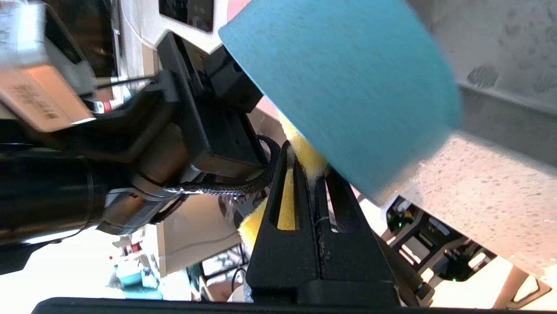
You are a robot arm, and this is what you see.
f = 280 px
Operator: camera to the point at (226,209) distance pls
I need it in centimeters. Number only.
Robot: 216.2
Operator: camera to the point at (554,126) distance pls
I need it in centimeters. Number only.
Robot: 37.2
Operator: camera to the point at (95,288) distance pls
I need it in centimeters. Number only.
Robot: 347.7
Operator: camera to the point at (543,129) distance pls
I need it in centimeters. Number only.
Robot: 37.4
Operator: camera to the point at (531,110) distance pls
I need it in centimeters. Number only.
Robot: 40.4
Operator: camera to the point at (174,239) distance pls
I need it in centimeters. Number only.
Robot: 175.3
